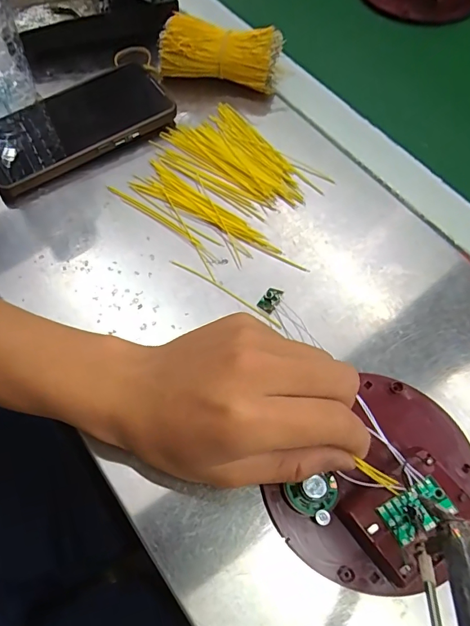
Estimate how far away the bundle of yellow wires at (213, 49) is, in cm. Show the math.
Endpoints: (158, 42), (276, 62)
Real size ≈ 10.1 cm
Size in the image = √((276 - 158)² + (62 - 42)²) = 120 px
Focal length ≈ 420 px
Distance = focal length · real size / size in the image = 420 · 10.1 / 120 = 35.4 cm
